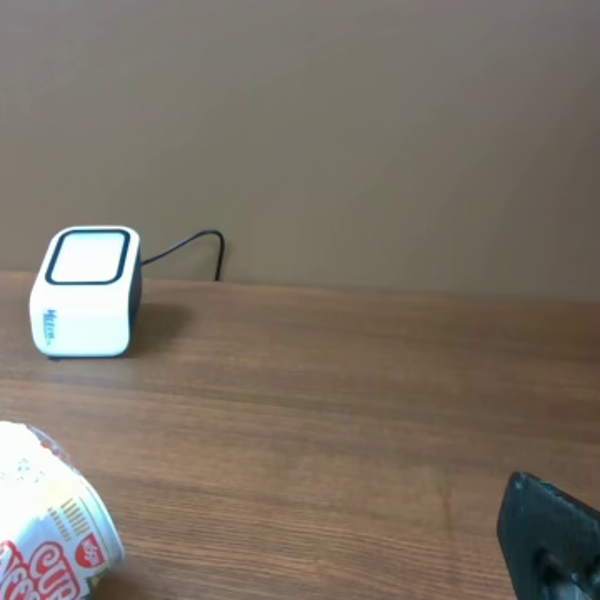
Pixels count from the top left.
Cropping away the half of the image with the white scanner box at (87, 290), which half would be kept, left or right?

right

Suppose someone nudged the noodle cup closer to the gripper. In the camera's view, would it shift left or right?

right

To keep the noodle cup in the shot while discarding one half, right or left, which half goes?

right

